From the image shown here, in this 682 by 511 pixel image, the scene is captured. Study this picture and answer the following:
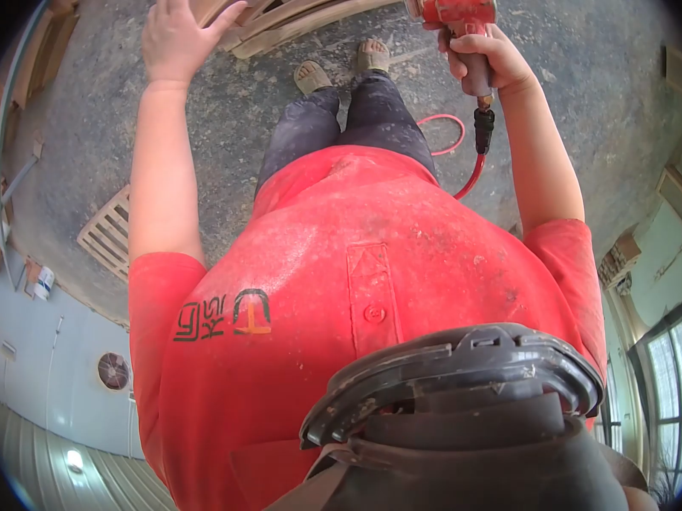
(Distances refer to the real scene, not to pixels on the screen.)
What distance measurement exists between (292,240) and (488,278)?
13.6 centimetres

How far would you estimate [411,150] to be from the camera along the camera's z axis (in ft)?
1.453

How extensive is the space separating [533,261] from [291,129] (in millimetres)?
542

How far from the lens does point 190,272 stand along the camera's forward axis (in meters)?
0.218

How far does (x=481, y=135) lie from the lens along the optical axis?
295 mm

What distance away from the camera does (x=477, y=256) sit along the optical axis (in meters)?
0.165

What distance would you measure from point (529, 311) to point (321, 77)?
3.304 ft

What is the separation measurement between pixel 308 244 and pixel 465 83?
265mm

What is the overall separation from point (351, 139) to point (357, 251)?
0.365 m

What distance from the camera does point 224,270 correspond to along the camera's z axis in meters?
0.171

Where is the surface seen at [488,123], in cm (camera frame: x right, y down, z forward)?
(19.2, -17.6, 27.4)

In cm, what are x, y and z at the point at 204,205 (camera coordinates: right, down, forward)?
(-79.1, -28.9, 134.9)

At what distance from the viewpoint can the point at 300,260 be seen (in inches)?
6.64

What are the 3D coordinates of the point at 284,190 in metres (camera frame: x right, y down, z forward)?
(-0.077, -0.088, 0.344)

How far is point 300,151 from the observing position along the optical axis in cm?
46.1

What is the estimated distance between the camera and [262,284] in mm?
160

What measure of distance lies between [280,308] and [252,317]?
19 millimetres

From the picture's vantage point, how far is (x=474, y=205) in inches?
58.49
